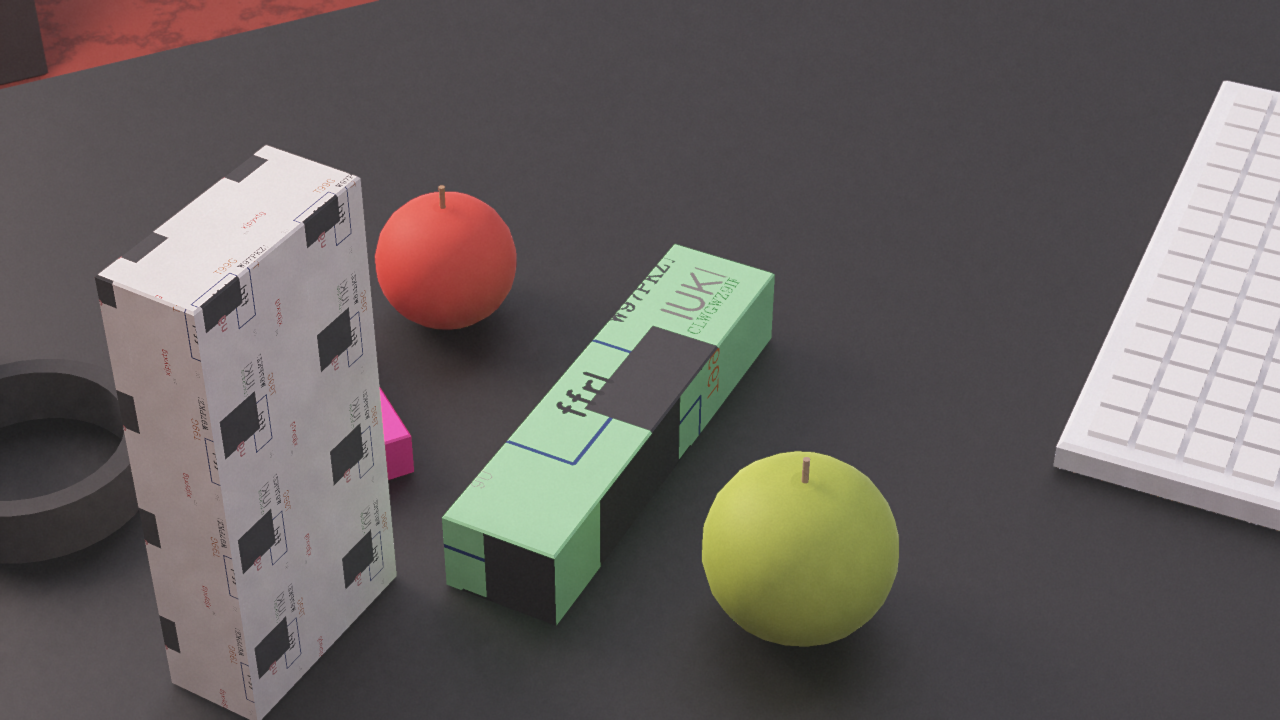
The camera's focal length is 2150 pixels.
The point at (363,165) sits 101.8 centimetres from the camera.
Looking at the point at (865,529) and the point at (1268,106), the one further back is the point at (1268,106).
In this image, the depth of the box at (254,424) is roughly 68.2 centimetres.
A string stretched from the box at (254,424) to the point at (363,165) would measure 35.5 centimetres.
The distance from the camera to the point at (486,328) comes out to 92.1 centimetres.
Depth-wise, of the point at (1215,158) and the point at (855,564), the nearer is the point at (855,564).
